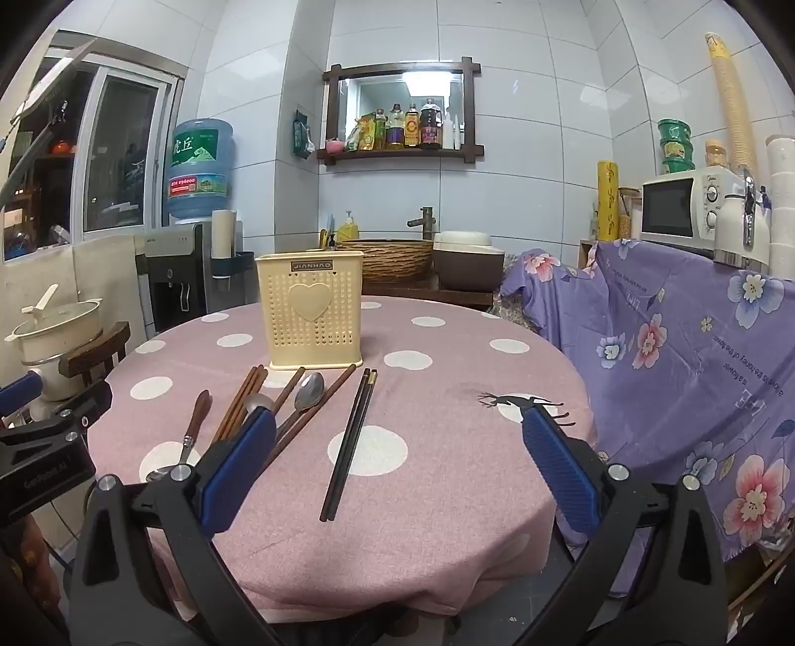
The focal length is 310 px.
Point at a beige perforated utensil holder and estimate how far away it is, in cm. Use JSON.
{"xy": [310, 292], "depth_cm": 37.9}
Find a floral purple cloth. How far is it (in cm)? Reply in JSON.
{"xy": [625, 319], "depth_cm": 80.3}
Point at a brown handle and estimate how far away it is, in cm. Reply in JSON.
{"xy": [202, 404], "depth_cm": 28.5}
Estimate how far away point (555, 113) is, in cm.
107.7
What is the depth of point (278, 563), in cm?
13.5
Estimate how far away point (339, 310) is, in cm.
39.5
